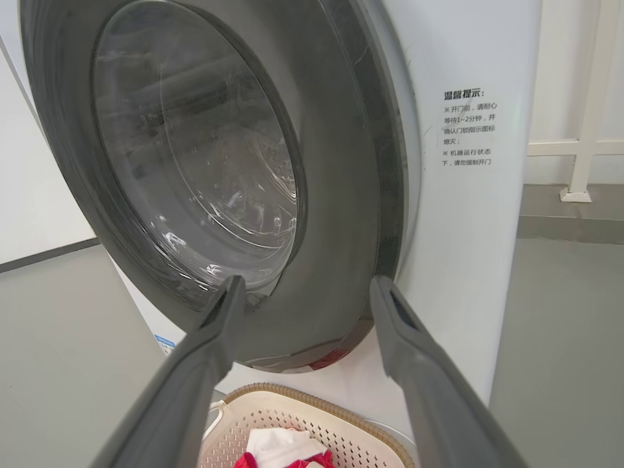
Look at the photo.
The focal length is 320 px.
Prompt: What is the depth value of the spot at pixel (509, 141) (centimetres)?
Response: 20 centimetres

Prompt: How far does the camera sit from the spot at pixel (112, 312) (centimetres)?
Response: 100 centimetres

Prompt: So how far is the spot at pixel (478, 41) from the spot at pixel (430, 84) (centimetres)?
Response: 3 centimetres

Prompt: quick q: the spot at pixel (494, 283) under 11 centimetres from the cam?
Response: no

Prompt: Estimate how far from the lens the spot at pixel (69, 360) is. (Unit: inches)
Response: 33 inches

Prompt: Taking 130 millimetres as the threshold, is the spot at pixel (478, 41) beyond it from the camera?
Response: yes

